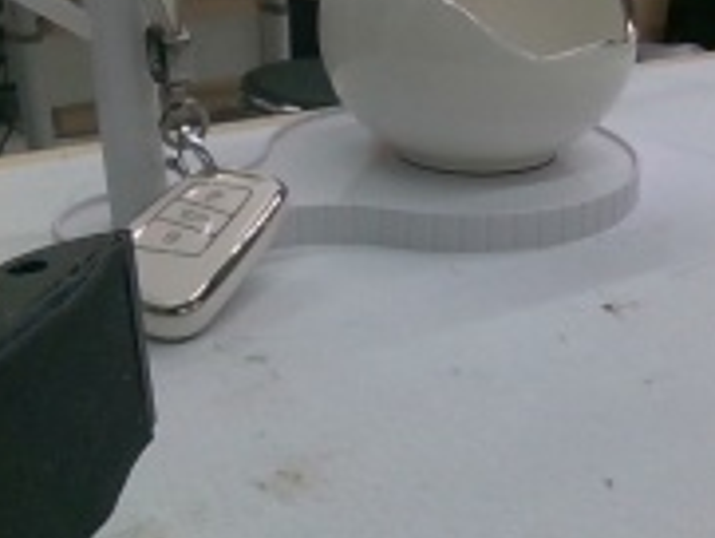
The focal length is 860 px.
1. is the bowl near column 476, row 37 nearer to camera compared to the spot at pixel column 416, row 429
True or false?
false
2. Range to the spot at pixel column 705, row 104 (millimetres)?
Roughly 512 mm.
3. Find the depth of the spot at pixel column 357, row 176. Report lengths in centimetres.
Roughly 35.6 cm.
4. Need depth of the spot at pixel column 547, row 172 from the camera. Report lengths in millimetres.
362 mm.
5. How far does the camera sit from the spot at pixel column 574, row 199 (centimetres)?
It's about 33.2 cm away.
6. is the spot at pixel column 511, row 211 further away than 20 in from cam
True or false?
false
